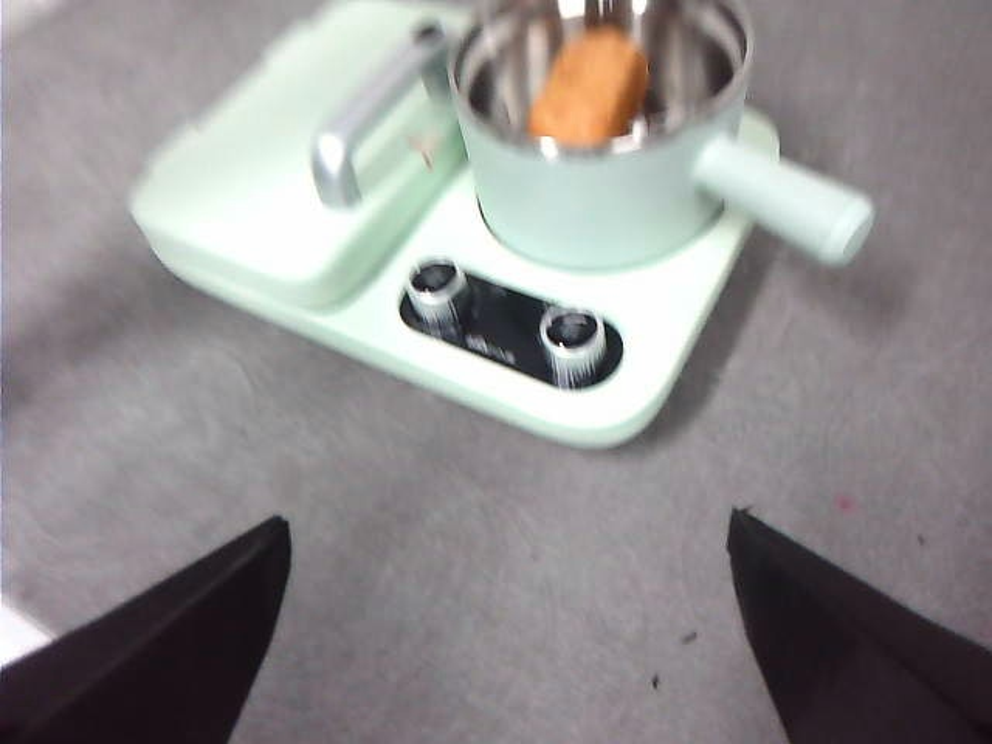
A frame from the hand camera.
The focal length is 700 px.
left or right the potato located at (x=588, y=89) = right
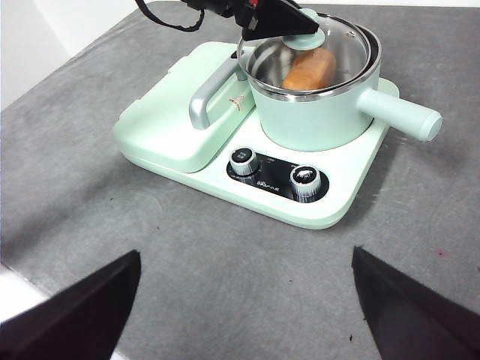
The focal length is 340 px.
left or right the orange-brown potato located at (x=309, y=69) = right
